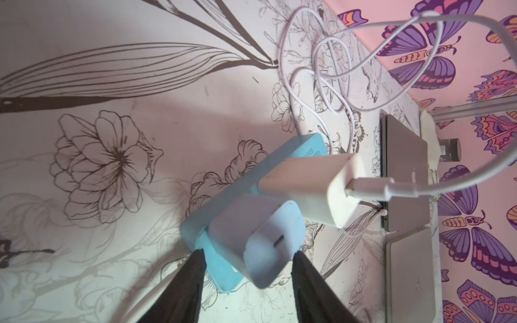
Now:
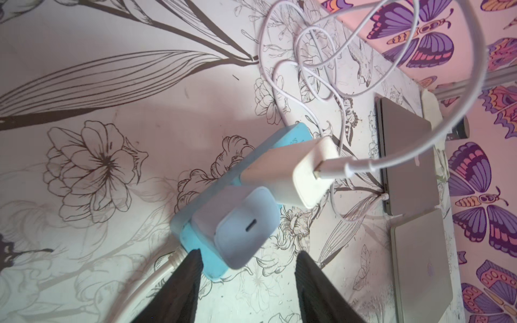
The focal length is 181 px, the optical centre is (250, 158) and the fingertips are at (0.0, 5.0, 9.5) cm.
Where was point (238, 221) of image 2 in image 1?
[266, 236]
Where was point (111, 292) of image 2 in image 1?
[113, 300]
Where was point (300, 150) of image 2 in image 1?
[329, 164]
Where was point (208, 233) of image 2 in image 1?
[234, 246]
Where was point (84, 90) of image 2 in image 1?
[101, 77]
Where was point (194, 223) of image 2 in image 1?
[211, 232]
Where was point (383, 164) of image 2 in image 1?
[427, 191]
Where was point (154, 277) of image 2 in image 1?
[162, 286]
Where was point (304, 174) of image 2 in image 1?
[337, 191]
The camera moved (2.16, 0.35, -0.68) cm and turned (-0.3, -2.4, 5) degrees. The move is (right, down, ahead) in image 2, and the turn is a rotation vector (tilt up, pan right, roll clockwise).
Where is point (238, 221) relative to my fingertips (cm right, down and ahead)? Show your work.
In image 1: (266, 236)
Lens distortion: small
Corrected for the turn = (266, 236) rotated by (0.3, 2.4, -5) degrees = (280, 233)
Parallax in x = 280 - 238 = 42 px
Pixels from centre = 280 - 250 = 30 px
Depth = (focal length * move right - pixels from centre * move ahead) / parallax = (181 * 2.16 - 30 * (-0.68)) / 42 = (390.96 - (-20.4)) / 42 = 411.36 / 42 = 9.8 cm
Right of the camera ≈ -0.6 cm
Down from the camera ≈ 3.2 cm
From the fingertips = (right, down, depth) - fingertips = (-0.6, 3.2, 9.8) - (0.0, 5.0, 9.5) = (-0.6, -1.8, 0.3) cm
Between the fingers? maybe
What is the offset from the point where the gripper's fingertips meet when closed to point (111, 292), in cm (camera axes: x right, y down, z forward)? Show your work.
In image 1: (113, 300)
Lens distortion: small
Corrected for the turn = (113, 300) rotated by (0.3, 2.4, -5) degrees = (137, 305)
Parallax in x = 137 - 111 = 26 px
Pixels from centre = 137 - 250 = -113 px
Depth = (focal length * move right - pixels from centre * move ahead) / parallax = (181 * 2.16 - (-113) * (-0.68)) / 26 = (390.96 - 76.84) / 26 = 314.12 / 26 = 12.1 cm
Right of the camera ≈ -9.3 cm
Down from the camera ≈ 8.4 cm
From the fingertips = (right, down, depth) - fingertips = (-9.3, 8.4, 12.1) - (0.0, 5.0, 9.5) = (-9.3, 3.4, 2.6) cm
Between the fingers? no
